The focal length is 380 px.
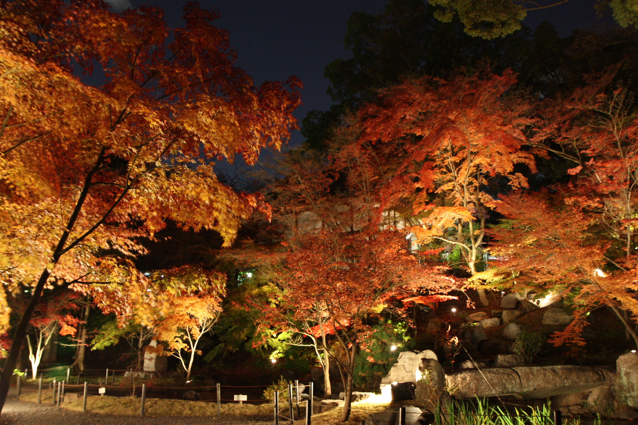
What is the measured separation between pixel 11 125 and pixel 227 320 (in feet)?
40.8

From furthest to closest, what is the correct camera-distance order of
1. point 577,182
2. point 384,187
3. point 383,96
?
point 383,96
point 384,187
point 577,182

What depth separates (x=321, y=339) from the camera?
15.6 m

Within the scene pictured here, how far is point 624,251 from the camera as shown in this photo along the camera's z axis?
11.0 meters

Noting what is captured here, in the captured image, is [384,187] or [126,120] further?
[384,187]

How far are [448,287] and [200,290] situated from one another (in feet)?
28.6

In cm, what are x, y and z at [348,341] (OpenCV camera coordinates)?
(81, 360, 1045)

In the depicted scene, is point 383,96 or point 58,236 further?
point 383,96

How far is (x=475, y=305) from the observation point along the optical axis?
17243mm

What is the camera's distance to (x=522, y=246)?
9821 mm

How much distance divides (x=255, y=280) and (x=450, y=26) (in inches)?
609

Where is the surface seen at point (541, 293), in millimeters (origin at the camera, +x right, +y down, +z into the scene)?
(7542, 2773, 12781)

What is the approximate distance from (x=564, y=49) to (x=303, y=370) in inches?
718

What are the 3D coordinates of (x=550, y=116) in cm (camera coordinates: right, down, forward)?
(798, -330, 1315)

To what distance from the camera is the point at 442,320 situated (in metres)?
15.7

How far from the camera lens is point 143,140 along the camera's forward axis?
5.94 meters

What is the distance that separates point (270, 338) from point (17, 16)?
12.6 m

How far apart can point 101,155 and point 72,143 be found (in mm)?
942

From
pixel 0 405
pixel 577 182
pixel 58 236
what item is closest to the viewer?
pixel 0 405

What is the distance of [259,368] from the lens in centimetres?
1723

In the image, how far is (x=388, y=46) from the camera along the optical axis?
19903 millimetres

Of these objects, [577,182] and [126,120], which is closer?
[126,120]

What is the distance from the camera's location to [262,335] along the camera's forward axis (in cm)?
1527
